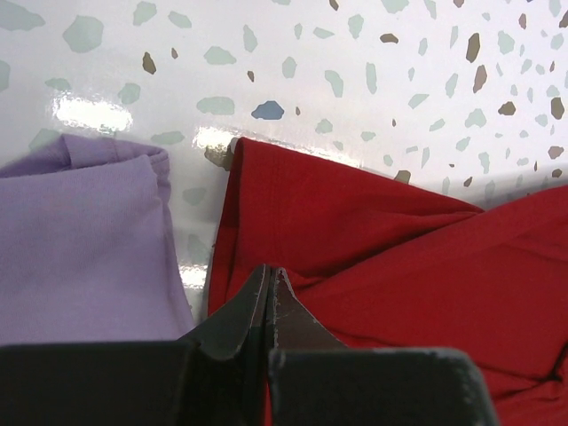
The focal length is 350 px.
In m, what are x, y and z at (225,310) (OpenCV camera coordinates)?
(-0.017, 0.026, 0.095)

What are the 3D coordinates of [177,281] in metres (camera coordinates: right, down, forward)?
(-0.060, 0.035, 0.183)

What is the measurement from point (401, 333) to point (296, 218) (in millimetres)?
138

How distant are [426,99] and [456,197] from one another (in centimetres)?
8.2

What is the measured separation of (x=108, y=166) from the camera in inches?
6.06

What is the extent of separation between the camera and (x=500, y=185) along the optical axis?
290 millimetres

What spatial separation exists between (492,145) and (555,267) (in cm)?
14.6

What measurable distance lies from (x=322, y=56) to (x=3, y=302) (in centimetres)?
21.0

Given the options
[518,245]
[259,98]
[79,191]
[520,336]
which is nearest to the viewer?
[79,191]

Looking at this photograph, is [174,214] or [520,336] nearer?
[174,214]

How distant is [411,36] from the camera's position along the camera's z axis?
231mm

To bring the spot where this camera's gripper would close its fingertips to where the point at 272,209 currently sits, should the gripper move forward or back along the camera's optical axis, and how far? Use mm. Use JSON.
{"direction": "forward", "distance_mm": 54}

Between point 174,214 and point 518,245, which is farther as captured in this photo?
point 518,245

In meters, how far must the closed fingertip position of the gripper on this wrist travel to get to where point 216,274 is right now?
0.07

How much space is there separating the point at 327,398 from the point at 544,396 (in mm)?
451

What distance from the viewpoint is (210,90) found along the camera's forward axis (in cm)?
19.0

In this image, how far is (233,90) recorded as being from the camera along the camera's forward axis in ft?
0.64

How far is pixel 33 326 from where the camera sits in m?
0.16

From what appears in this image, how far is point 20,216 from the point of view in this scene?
0.14m

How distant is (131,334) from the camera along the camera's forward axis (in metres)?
0.17

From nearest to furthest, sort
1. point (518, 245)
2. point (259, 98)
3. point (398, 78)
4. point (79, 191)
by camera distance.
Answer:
point (79, 191)
point (259, 98)
point (398, 78)
point (518, 245)

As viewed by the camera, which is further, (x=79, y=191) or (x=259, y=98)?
(x=259, y=98)

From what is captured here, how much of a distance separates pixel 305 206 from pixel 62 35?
0.492ft

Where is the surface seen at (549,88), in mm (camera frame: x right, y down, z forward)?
(220, -108, 290)

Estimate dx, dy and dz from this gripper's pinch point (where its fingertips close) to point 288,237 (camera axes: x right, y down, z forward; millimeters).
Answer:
(8, -11, 64)

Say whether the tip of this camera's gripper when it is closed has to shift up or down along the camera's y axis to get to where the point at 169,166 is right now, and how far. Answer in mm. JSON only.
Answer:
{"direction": "up", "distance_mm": 50}

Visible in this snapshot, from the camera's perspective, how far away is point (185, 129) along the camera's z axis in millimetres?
189
